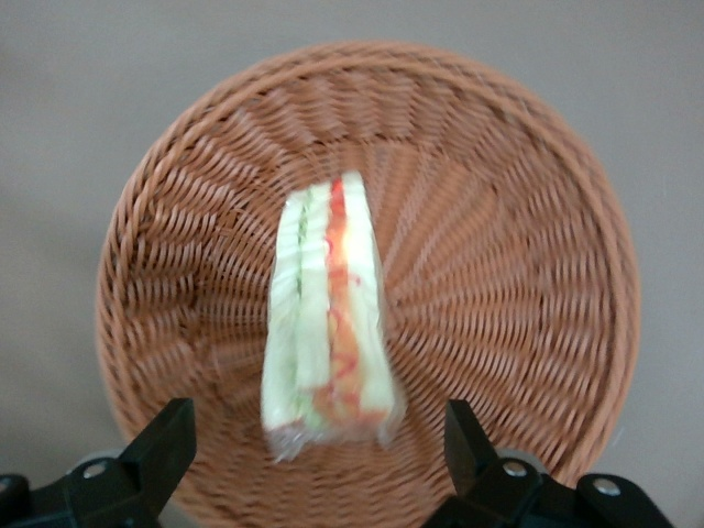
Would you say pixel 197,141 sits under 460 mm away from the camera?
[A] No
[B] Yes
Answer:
[B]
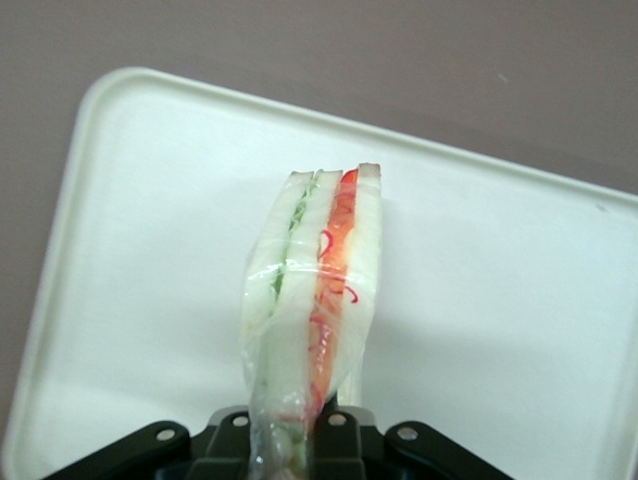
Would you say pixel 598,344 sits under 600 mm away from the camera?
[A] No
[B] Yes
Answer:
[B]
